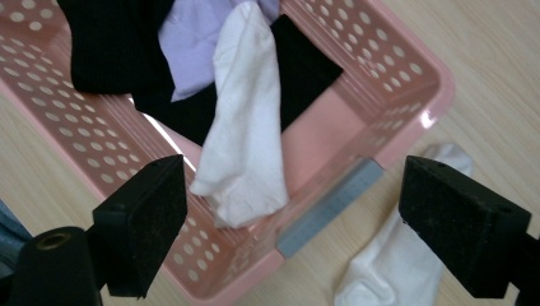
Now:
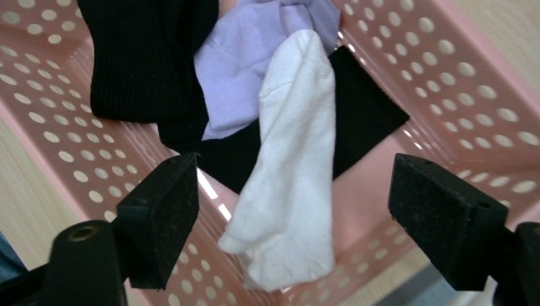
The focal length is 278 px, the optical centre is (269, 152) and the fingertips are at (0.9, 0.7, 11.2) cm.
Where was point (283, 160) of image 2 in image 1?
[236, 111]
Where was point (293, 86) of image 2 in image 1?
[239, 48]
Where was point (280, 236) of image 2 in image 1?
[241, 178]
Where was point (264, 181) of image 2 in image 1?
[221, 130]
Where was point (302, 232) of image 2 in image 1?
[258, 173]
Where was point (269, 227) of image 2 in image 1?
[229, 170]
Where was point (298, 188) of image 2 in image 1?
[252, 135]
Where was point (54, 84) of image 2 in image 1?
[38, 64]
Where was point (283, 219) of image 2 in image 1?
[241, 163]
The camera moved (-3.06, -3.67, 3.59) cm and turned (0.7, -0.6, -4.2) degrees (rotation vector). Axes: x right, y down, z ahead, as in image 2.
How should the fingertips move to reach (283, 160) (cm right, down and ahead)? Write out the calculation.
In image 1: (236, 111)
Lens distortion: small
Without the rotation = (236, 111) rotated by (-0.7, 0.6, 4.2) degrees = (242, 112)
Disparity in y = 112 - 160 = -48 px
Pixels from centre = 112 - 152 = -40 px
Depth = (focal length * move down - pixels from centre * move ahead) / disparity = (278 * (-3.67) - (-40) * 3.59) / (-48) = (-1020.26 - (-143.6)) / (-48) = -876.66 / (-48) = 18.3 cm
Right of the camera = (x - centre x) * depth / focal length = (283 - 269) * 18.3 / 278 = 0.9 cm
Down from the camera = (y - centre y) * depth / focal length = (160 - 152) * 18.3 / 278 = 0.5 cm
Offset = (right, down, depth) - fingertips = (0.9, 0.5, 18.3) - (0.9, 0.7, 11.2) = (0.0, -0.2, 7.1) cm
Between the fingers? no
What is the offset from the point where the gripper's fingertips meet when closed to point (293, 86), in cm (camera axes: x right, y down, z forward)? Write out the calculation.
In image 1: (239, 48)
Lens distortion: small
Without the rotation = (239, 48) rotated by (-0.7, 0.6, 4.2) degrees = (250, 50)
Disparity in x = 250 - 293 = -43 px
Pixels from centre = 250 - 269 = -19 px
Depth = (focal length * move right - pixels from centre * move ahead) / disparity = (278 * (-3.06) - (-19) * 3.59) / (-43) = (-850.68 - (-68.21)) / (-43) = -782.47 / (-43) = 18.2 cm
Right of the camera = (x - centre x) * depth / focal length = (293 - 269) * 18.2 / 278 = 1.6 cm
Down from the camera = (y - centre y) * depth / focal length = (86 - 152) * 18.2 / 278 = -4.3 cm
Offset = (right, down, depth) - fingertips = (1.6, -4.3, 18.2) - (0.9, 0.7, 11.2) = (0.7, -5.0, 7.0) cm
Between the fingers? no
